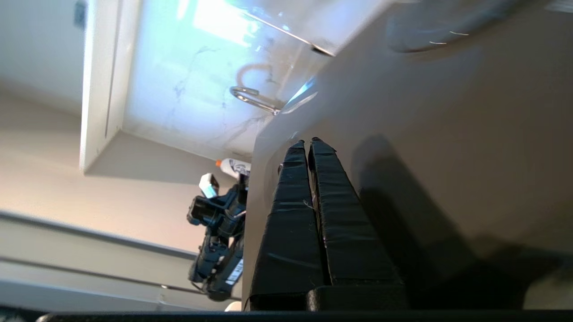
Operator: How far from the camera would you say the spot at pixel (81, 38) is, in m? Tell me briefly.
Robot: Along the camera's viewing axis, the spot at pixel (81, 38) is 1.082 m out.
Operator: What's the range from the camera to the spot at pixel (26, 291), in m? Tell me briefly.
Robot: The camera sees the spot at pixel (26, 291) at a depth of 0.885 m.
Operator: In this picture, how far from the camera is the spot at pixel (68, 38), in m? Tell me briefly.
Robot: In camera coordinates, the spot at pixel (68, 38) has a depth of 1.081 m.
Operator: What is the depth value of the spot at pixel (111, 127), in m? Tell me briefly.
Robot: From the lens, the spot at pixel (111, 127) is about 1.191 m away.
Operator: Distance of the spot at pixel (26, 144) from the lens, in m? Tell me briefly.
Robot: The spot at pixel (26, 144) sits 1.071 m from the camera.
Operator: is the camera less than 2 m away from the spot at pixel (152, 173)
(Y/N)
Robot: Y
